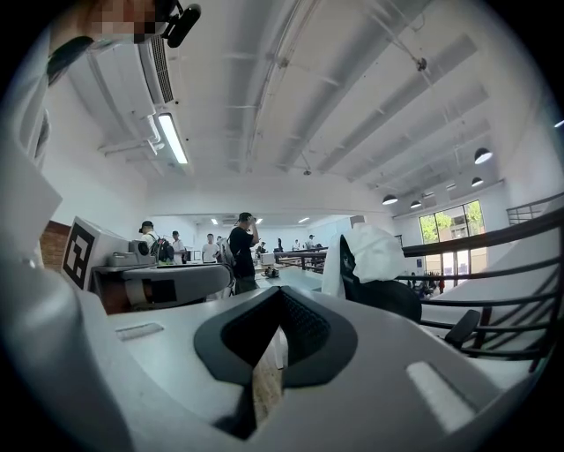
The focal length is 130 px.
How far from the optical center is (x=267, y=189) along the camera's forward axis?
3.983 m

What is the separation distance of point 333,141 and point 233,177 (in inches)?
117.63

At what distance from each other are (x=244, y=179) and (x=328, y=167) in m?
2.767

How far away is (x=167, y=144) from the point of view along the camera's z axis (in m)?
1.748

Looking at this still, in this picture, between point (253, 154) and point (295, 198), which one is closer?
point (253, 154)

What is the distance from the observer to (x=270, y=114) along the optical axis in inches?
84.43

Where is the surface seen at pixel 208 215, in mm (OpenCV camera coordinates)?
(-2021, -208, 3470)

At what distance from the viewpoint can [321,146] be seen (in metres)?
3.282

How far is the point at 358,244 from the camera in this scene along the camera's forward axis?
36.0cm

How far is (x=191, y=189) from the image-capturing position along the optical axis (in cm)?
326.0

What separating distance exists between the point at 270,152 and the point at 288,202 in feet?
5.258

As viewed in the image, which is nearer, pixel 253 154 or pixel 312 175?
pixel 253 154

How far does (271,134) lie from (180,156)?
195.9 centimetres

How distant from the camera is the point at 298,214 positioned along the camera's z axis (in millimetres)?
4456

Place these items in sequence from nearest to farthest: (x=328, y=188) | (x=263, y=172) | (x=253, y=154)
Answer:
(x=253, y=154), (x=263, y=172), (x=328, y=188)

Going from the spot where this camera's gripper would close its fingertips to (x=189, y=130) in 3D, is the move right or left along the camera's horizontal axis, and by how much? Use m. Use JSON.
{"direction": "left", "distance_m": 1.765}

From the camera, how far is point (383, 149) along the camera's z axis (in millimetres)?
3202

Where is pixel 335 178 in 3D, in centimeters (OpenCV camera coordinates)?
(215.8, -175.2, 488.7)

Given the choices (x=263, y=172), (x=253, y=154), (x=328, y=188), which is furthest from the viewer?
(x=328, y=188)

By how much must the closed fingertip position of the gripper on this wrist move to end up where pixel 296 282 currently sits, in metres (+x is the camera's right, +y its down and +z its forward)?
(0.174, 0.568, 1.207)

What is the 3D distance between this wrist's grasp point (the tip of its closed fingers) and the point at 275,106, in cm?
289.4

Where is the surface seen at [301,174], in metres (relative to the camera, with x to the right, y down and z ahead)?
(0.735, -1.687, 4.410)

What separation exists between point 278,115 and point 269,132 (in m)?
0.484

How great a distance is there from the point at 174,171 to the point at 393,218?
9643 millimetres

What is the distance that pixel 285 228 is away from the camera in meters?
6.188

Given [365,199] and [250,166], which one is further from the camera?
[365,199]

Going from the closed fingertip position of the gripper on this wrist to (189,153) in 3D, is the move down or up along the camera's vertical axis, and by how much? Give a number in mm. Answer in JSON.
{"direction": "up", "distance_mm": 1690}
